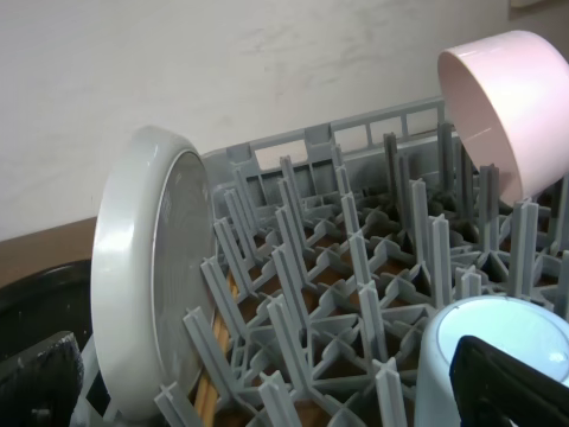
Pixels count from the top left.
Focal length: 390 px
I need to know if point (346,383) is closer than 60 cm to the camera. yes
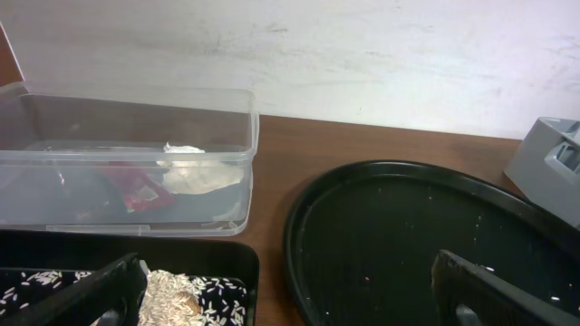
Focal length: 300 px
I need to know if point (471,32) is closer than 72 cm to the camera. yes
